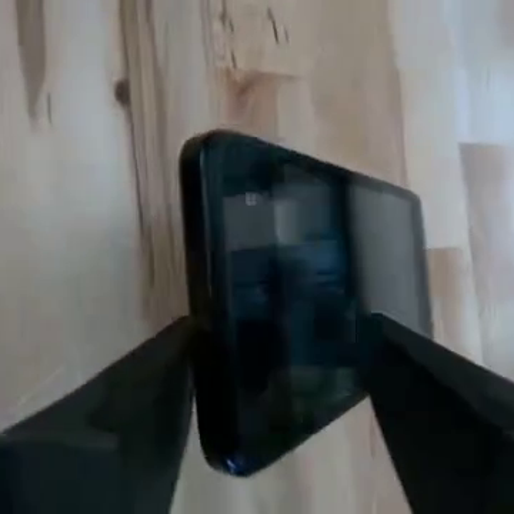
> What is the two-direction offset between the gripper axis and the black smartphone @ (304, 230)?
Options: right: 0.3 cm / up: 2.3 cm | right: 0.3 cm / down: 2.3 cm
right: 0.3 cm / up: 2.3 cm
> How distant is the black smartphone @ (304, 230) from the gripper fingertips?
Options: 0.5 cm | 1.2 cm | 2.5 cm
2.5 cm
